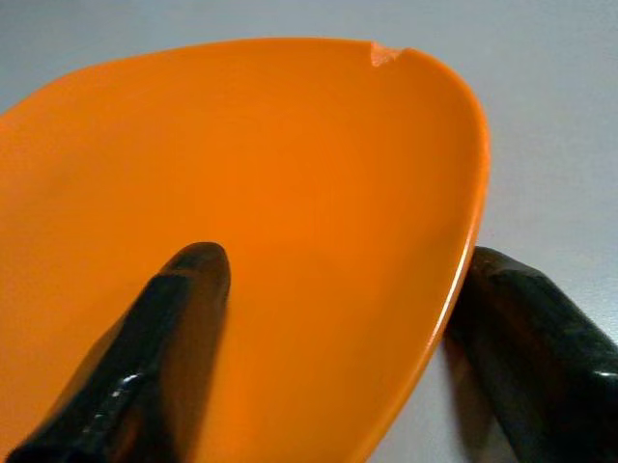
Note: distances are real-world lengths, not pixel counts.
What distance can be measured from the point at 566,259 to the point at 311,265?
0.063 meters

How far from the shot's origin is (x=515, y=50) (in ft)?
0.460

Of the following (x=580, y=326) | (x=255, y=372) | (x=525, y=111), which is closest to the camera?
(x=580, y=326)

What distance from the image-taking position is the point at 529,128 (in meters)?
0.117

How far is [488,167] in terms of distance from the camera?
0.091 m

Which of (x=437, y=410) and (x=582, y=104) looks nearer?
(x=437, y=410)

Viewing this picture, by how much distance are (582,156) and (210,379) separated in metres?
0.116

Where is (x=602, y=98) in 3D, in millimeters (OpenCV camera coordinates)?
(91, -39, 118)

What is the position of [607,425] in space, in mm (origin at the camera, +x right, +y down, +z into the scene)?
(43, 28, 54)

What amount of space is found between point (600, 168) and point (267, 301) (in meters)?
0.097

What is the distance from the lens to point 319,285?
9.9 centimetres

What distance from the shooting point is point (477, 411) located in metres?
0.079

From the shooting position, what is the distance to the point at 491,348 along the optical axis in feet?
0.243

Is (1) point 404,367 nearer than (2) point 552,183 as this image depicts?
Yes

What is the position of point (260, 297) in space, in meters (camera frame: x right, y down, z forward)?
(-0.013, 0.019, 0.102)

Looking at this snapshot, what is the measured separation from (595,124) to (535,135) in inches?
0.65

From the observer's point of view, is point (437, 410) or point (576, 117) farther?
point (576, 117)

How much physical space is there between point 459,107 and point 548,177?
0.104 feet

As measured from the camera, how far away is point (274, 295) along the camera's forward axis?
0.333ft

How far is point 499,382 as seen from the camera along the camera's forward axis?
0.073 metres

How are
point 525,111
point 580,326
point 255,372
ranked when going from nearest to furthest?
point 580,326 → point 255,372 → point 525,111

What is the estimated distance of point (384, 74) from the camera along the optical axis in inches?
5.21
